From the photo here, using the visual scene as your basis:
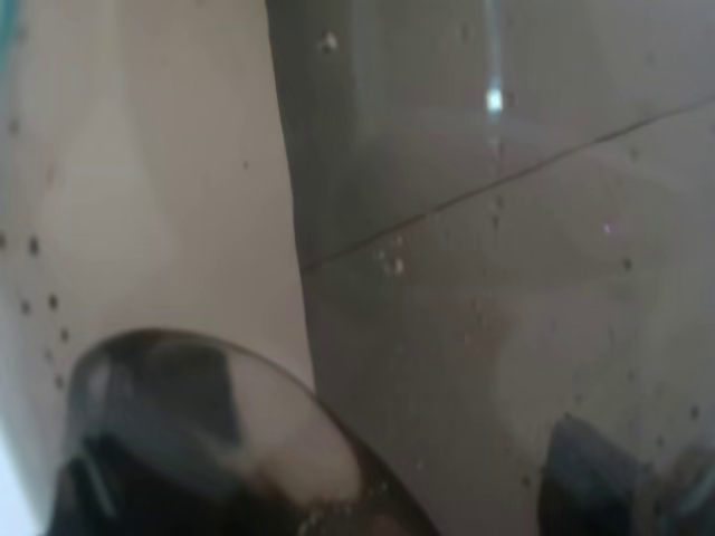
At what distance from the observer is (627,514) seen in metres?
0.086
